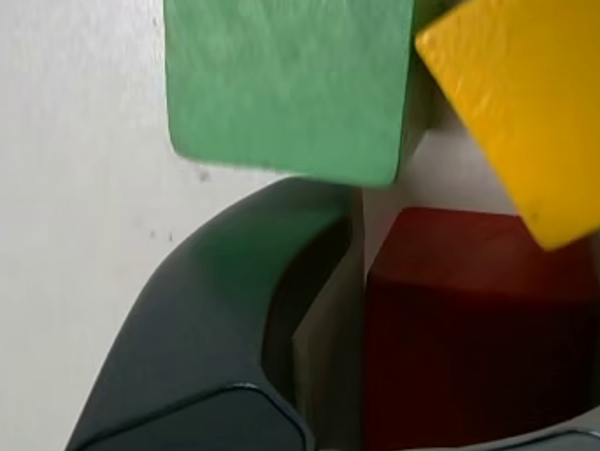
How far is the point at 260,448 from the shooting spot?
0.07 meters

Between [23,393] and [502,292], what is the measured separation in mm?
157

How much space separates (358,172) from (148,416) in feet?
0.16

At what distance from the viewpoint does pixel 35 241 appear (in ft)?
0.60

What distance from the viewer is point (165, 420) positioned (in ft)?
0.24

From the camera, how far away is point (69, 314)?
190 mm

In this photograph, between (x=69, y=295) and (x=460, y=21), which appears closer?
(x=460, y=21)

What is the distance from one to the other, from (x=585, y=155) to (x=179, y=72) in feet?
0.20

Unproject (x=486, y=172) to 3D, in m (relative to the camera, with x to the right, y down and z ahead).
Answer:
(0.039, -0.011, 0.143)

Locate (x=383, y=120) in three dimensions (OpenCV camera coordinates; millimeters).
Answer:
(12, -15, 102)

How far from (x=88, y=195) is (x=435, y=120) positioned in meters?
0.09

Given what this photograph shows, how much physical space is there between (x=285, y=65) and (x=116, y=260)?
92 millimetres

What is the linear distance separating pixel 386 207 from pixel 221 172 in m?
0.04

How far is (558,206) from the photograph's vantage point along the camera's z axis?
0.320 feet

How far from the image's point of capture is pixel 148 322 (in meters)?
0.09

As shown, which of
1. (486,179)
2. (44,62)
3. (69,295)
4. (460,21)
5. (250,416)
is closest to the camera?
(250,416)

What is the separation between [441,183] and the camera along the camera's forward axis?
0.480ft

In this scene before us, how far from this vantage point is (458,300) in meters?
0.11

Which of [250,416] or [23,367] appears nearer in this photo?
[250,416]

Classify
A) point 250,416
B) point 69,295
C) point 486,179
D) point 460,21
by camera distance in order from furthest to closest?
1. point 69,295
2. point 486,179
3. point 460,21
4. point 250,416

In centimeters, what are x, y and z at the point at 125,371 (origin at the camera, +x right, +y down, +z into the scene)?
(-2.1, 1.7, 8.2)

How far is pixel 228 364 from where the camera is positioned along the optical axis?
0.261ft

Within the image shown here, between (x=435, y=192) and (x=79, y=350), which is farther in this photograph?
(x=79, y=350)
